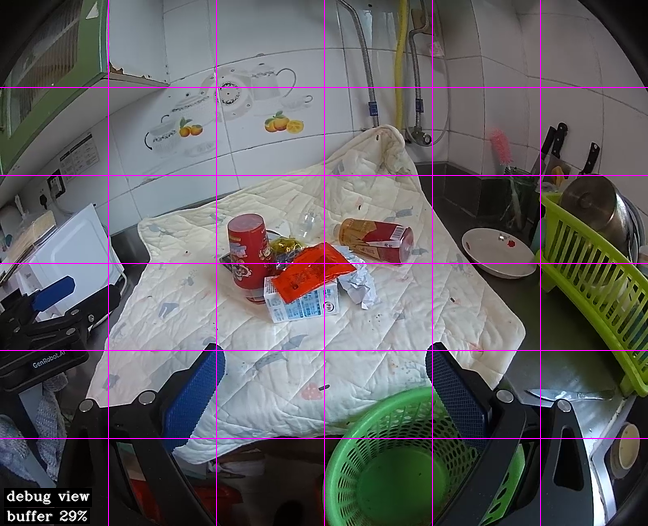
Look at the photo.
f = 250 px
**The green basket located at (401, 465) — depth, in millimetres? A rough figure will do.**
387

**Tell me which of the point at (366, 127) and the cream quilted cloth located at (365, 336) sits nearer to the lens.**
cream quilted cloth located at (365, 336)

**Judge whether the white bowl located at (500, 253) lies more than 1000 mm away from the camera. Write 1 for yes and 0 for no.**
0

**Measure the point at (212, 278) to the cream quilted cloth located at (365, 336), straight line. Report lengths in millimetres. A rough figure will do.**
349

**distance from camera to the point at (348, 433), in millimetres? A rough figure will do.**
272

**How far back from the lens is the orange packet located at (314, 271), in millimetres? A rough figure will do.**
356

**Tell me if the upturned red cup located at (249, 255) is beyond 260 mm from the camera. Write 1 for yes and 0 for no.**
1

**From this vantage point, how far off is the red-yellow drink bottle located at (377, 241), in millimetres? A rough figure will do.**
445

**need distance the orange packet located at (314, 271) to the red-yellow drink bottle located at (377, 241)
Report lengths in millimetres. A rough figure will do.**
153

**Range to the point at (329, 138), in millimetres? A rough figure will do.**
591

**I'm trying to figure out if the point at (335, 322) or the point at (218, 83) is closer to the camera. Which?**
point at (335, 322)

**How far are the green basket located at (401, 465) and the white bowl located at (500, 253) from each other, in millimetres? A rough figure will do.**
511

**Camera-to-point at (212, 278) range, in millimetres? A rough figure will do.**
505

